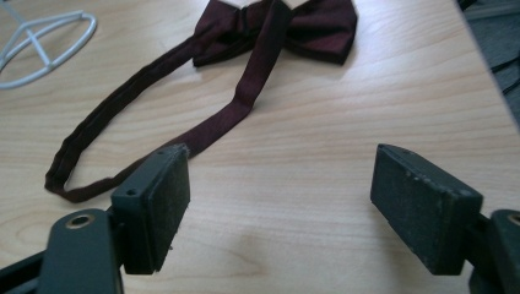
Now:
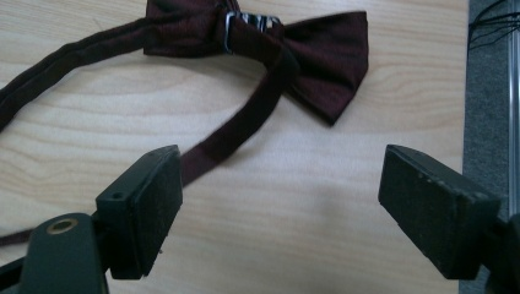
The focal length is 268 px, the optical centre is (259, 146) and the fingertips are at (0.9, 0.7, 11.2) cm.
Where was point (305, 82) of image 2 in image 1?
[311, 43]
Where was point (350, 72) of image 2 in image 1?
[342, 19]
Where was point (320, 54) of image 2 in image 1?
[315, 17]
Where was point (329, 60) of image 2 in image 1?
[323, 18]
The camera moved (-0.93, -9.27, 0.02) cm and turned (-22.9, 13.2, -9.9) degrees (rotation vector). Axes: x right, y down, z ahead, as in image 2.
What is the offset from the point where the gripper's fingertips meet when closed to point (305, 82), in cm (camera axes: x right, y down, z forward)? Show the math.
Match in image 1: (311, 43)
Lens distortion: small
Without the rotation = (311, 43) rotated by (22.9, -13.2, 9.9) degrees = (286, -96)
Parallax in y = -96 - 82 = -178 px
Pixels from centre = -96 - 146 = -242 px
Depth = (focal length * move down - pixels from centre * move ahead) / parallax = (268 * (-9.27) - (-242) * 0.02) / (-178) = (-2484.36 - (-4.84)) / (-178) = -2479.52 / (-178) = 13.9 cm
Right of the camera = (x - centre x) * depth / focal length = (305 - 259) * 13.9 / 268 = 2.4 cm
Down from the camera = (y - centre y) * depth / focal length = (82 - 146) * 13.9 / 268 = -3.3 cm
Offset = (right, down, depth) - fingertips = (2.4, -3.3, 13.9) - (0.9, 0.7, 11.2) = (1.5, -4.0, 2.7) cm
Between the fingers? no
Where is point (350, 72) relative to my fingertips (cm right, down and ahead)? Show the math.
Match in image 1: (342, 19)
Lens distortion: small
Without the rotation = (342, 19) rotated by (22.9, -13.2, 9.9) degrees = (329, -120)
Parallax in y = -120 - 72 = -192 px
Pixels from centre = -120 - 146 = -266 px
Depth = (focal length * move down - pixels from centre * move ahead) / parallax = (268 * (-9.27) - (-266) * 0.02) / (-192) = (-2484.36 - (-5.32)) / (-192) = -2479.04 / (-192) = 12.9 cm
Right of the camera = (x - centre x) * depth / focal length = (350 - 259) * 12.9 / 268 = 4.4 cm
Down from the camera = (y - centre y) * depth / focal length = (72 - 146) * 12.9 / 268 = -3.6 cm
Offset = (right, down, depth) - fingertips = (4.4, -3.6, 12.9) - (0.9, 0.7, 11.2) = (3.5, -4.3, 1.7) cm
Between the fingers? no
